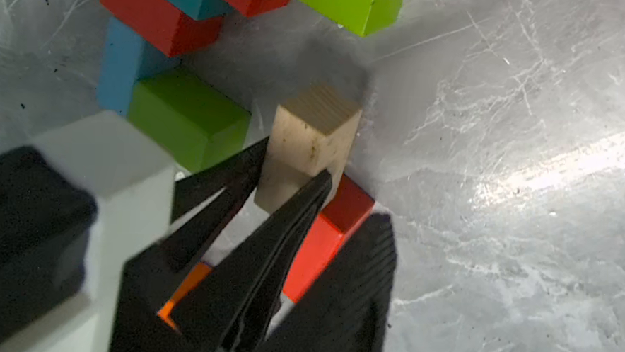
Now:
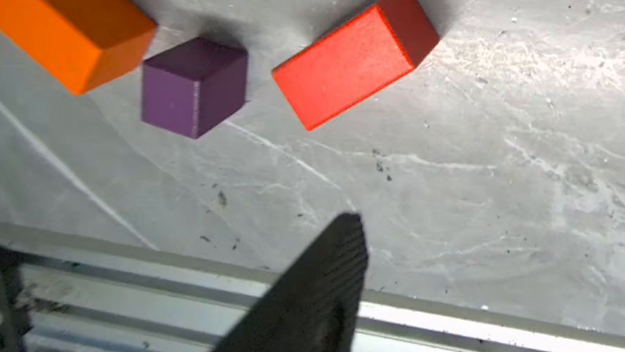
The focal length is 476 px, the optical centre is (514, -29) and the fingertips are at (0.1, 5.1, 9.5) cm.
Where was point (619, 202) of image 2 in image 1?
[547, 278]
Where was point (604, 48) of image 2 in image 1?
[476, 158]
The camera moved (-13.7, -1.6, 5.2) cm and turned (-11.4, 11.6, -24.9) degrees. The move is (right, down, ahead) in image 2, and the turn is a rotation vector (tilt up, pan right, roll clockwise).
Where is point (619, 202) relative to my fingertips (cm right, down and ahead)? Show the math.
Same point in image 1: (547, 278)
Lens distortion: small
Without the rotation = (547, 278) rotated by (11.4, -11.6, 24.9) degrees = (350, 134)
Shift in x = 350 - 619 = -269 px
Pixels from centre = 350 - 514 = -164 px
Depth = (focal length · move right - pixels from centre · move ahead) / shift = (476 · (-13.7) - (-164) · 5.2) / (-269) = (-6521.2 - (-852.8)) / (-269) = -5668.4 / (-269) = 21.1 cm
Right of the camera ≈ 4.7 cm
Down from the camera ≈ 9.5 cm
From the fingertips = (right, down, depth) - fingertips = (4.7, 9.5, 21.1) - (0.1, 5.1, 9.5) = (4.6, 4.4, 11.6) cm
Between the fingers? no
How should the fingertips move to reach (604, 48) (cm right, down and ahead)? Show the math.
Same point in image 1: (476, 158)
Lens distortion: small
Without the rotation = (476, 158) rotated by (11.4, -11.6, 24.9) degrees = (327, 11)
Shift in x = 327 - 604 = -277 px
Pixels from centre = 327 - 514 = -187 px
Depth = (focal length · move right - pixels from centre · move ahead) / shift = (476 · (-13.7) - (-187) · 5.2) / (-277) = (-6521.2 - (-972.4)) / (-277) = -5548.8 / (-277) = 20.0 cm
Right of the camera ≈ 3.8 cm
Down from the camera ≈ 3.0 cm
From the fingertips = (right, down, depth) - fingertips = (3.8, 3.0, 20.0) - (0.1, 5.1, 9.5) = (3.7, -2.1, 10.5) cm
Between the fingers? no
